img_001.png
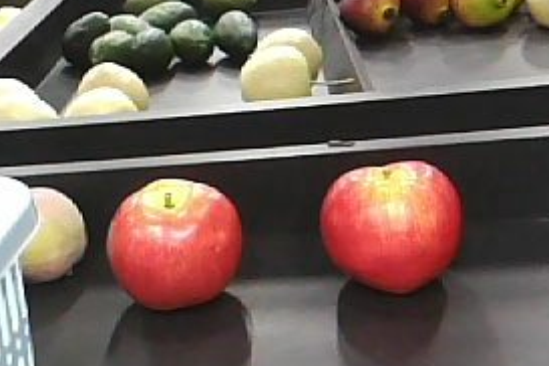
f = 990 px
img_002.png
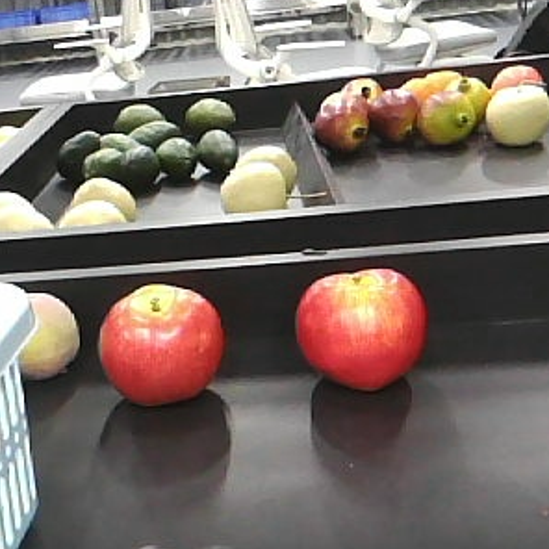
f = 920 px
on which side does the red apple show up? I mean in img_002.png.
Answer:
right
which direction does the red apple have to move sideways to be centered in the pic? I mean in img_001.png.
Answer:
right
